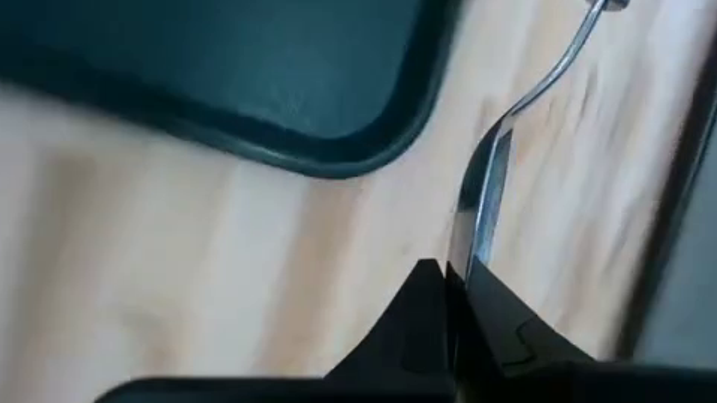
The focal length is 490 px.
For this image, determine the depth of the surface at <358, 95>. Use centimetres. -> 29.6 cm
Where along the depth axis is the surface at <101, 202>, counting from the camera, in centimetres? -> 24.8 cm
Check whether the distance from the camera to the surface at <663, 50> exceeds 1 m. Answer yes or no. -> no
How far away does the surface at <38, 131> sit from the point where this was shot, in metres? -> 0.231 m
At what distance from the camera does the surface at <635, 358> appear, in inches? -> 18.2 in
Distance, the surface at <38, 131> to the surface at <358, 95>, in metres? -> 0.164 m
